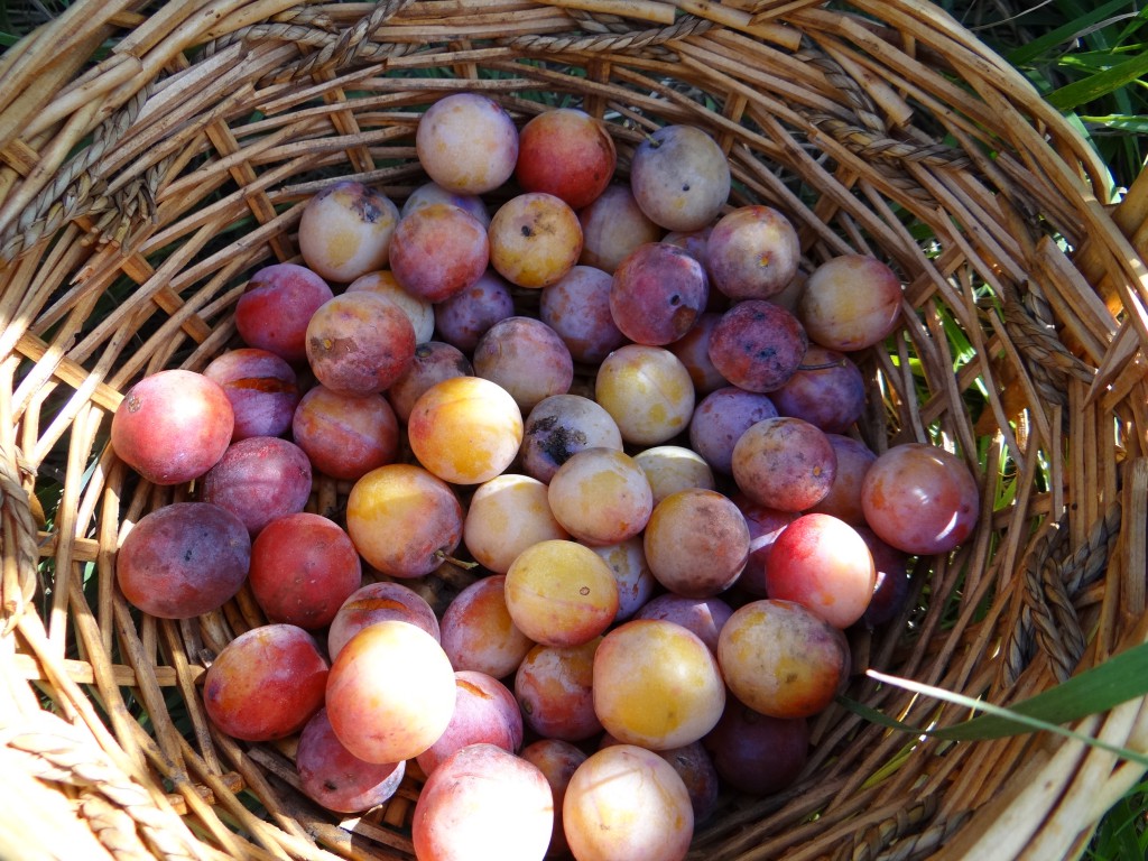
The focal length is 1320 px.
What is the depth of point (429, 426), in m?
0.375
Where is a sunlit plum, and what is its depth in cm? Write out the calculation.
Pixel: (390, 692)
Endpoints: (372, 761), (408, 622)
Size in pixels = sqrt((408 - 372)**2 + (761 - 622)**2) = 144 px
Actual size ~ 3.5 cm
Distance from the camera = focal length * actual size / size in pixels = 1320 * 3.5 / 144 = 32.1 cm
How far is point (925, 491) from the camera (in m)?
0.366
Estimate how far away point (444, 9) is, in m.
0.400
